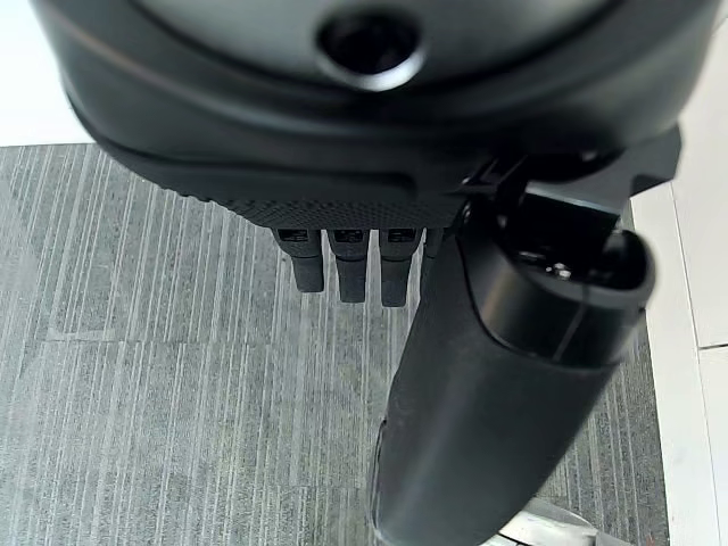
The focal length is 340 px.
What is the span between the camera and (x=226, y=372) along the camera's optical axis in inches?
23.24

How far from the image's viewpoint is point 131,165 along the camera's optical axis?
2.26 inches

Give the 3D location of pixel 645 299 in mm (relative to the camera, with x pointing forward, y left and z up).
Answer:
(51, -40, -2)

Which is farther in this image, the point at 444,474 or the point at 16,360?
the point at 16,360

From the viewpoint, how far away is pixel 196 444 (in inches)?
22.65

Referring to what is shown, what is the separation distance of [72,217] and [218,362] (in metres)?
0.418

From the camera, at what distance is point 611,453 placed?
52.6 centimetres

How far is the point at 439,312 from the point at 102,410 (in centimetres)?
74.3

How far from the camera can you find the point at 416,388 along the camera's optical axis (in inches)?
2.89

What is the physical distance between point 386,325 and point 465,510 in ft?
1.682

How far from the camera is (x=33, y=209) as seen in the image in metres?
0.667

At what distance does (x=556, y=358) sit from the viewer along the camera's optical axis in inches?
2.12

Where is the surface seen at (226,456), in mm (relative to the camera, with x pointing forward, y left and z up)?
(569, 253, -282)

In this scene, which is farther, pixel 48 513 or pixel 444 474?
pixel 48 513

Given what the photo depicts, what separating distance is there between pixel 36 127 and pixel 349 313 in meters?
0.724

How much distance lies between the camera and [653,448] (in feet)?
1.653

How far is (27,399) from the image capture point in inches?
23.39

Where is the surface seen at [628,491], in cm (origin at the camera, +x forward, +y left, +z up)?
(51.4, -37.7, -31.1)

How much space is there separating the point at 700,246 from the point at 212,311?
73.7 cm

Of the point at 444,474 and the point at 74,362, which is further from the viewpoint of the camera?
the point at 74,362

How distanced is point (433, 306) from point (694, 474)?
0.586 metres
